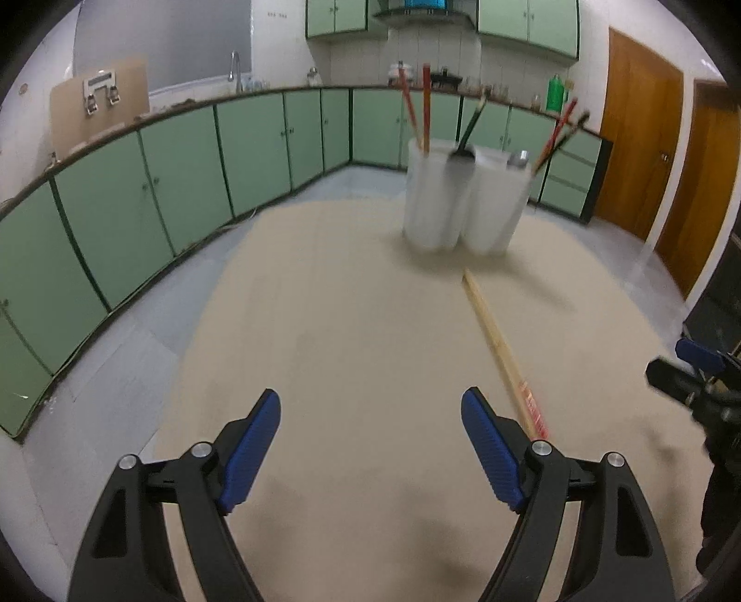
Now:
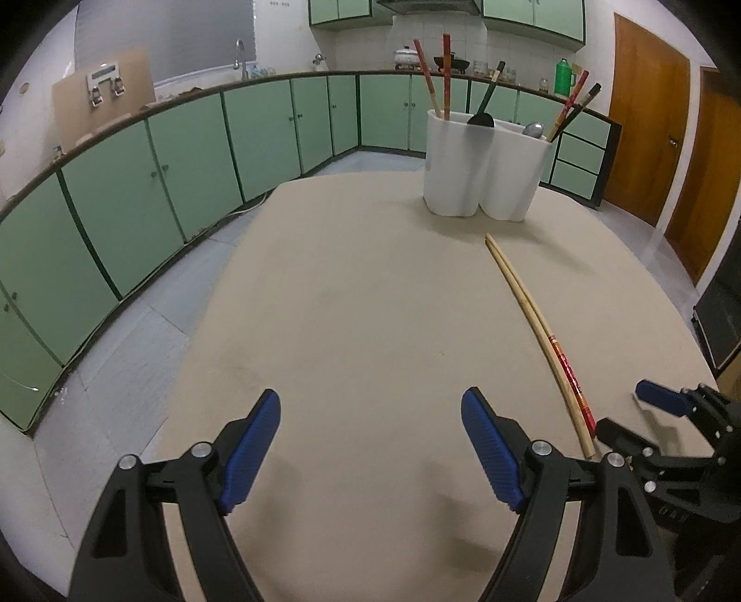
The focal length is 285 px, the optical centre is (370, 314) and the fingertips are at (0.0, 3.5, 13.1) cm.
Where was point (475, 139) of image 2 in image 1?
[456, 175]
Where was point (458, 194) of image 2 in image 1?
[438, 228]
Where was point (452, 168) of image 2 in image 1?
[432, 203]
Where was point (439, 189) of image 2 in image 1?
[419, 223]
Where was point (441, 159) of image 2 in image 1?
[421, 194]
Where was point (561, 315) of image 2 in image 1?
[535, 356]
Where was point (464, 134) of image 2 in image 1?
[444, 171]
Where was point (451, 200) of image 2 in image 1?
[431, 233]
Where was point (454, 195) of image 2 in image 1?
[434, 228]
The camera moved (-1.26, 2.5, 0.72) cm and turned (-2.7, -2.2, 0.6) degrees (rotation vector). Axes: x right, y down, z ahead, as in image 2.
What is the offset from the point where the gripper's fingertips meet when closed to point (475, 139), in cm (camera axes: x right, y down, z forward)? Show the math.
In image 1: (456, 175)
Lens distortion: too large to triangulate
Depth by eye ≈ 23.8 cm
Right of the camera ≈ 10.8 cm
Down from the camera ≈ -18.0 cm
From the fingertips = (right, down, depth) - fingertips = (10.8, -18.0, 23.8) - (0.0, 3.5, 13.1) = (10.8, -21.5, 10.7) cm
Would closing now pinch that exact spot? no
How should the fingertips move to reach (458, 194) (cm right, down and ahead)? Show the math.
In image 1: (438, 228)
Lens distortion: too large to triangulate
Depth by eye ≈ 29.6 cm
Right of the camera ≈ 10.1 cm
Down from the camera ≈ -13.9 cm
From the fingertips = (right, down, depth) - fingertips = (10.1, -13.9, 29.6) - (0.0, 3.5, 13.1) = (10.1, -17.4, 16.5) cm
Would closing now pinch that exact spot? no
